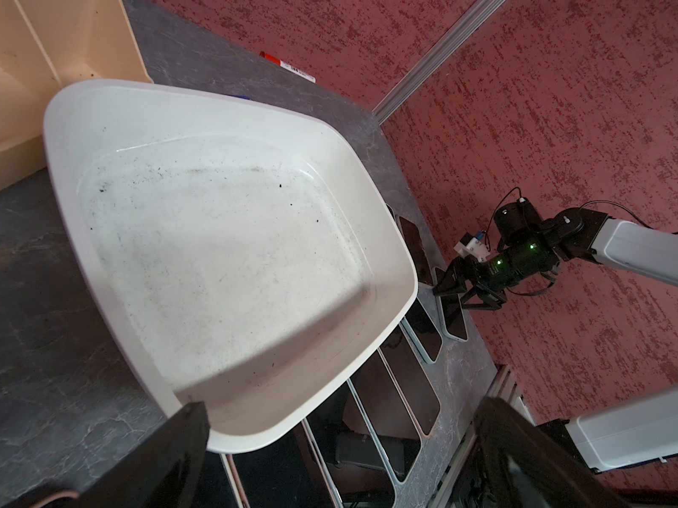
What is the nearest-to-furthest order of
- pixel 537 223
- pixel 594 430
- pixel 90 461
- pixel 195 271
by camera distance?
1. pixel 90 461
2. pixel 195 271
3. pixel 594 430
4. pixel 537 223

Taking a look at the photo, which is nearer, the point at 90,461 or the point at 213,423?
the point at 90,461

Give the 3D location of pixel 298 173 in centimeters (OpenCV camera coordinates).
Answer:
(-6.3, -11.9, 45.0)

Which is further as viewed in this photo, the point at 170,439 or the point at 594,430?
the point at 594,430

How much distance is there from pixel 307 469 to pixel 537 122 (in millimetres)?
742

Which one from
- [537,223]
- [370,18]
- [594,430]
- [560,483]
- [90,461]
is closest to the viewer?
[560,483]

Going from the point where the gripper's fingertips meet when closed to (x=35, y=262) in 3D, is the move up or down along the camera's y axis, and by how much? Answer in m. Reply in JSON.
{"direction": "up", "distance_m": 0.044}

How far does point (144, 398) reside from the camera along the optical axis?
8.51 inches

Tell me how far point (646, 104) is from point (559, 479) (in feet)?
2.45

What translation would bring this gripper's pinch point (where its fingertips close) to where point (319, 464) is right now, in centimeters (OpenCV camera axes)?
(-2.0, 13.8, 17.7)

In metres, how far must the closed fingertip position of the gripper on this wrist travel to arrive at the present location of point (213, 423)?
0.18

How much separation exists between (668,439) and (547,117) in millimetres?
563

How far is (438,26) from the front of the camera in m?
0.67

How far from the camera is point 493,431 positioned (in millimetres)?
89

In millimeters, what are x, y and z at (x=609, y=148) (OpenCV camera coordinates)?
(533, -195, 547)

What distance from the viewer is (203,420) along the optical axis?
0.312 feet

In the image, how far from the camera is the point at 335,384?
0.24 meters

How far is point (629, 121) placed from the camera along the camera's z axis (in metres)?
0.53

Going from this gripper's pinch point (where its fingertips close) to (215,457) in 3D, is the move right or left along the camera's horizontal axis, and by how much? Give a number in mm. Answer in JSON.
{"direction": "left", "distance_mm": 96}

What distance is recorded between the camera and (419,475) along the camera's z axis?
0.36 meters

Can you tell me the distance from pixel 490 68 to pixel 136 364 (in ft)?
2.75

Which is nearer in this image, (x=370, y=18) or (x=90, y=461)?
(x=90, y=461)

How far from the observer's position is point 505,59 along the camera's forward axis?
0.65 m

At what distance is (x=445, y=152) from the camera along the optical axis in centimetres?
75.2

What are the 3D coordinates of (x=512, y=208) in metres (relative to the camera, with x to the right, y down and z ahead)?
(0.325, -0.080, 0.527)

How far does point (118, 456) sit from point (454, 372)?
49.7 centimetres

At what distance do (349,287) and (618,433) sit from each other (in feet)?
1.19
